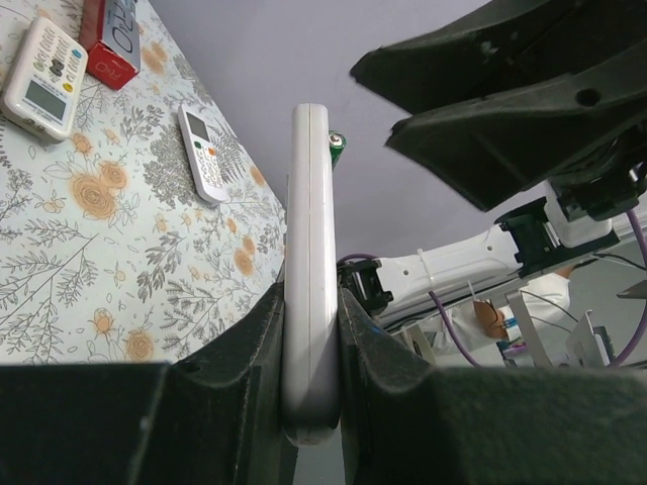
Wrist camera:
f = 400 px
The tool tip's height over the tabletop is 21.2 cm.
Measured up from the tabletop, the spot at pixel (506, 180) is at 29.8 cm.
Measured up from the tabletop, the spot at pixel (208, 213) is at 0.0 cm.
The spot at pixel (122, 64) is 3.6 cm above the tabletop.
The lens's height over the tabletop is 26.9 cm.
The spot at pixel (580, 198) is 35.6 cm above the tabletop.
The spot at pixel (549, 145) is 32.0 cm above the tabletop.
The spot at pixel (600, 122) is 33.9 cm above the tabletop.
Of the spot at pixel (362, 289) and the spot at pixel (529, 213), the spot at pixel (362, 289) is lower.
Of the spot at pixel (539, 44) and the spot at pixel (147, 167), the spot at pixel (539, 44) is higher.
